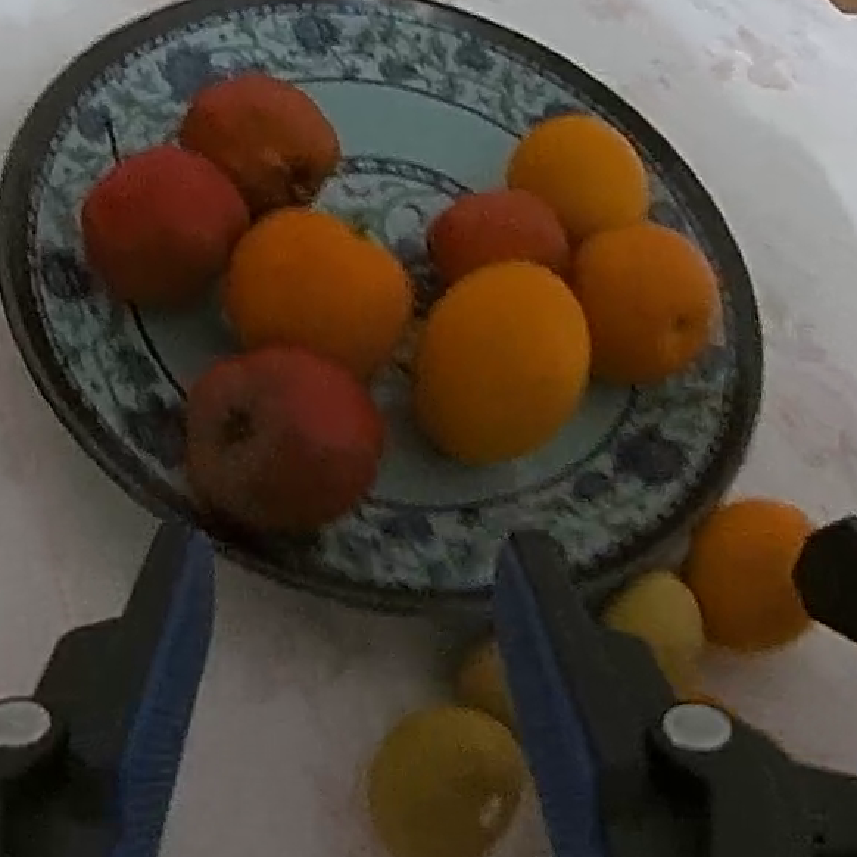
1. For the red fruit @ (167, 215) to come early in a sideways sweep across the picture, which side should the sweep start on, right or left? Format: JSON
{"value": "left"}
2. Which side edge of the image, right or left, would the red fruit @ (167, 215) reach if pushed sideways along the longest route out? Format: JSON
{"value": "right"}
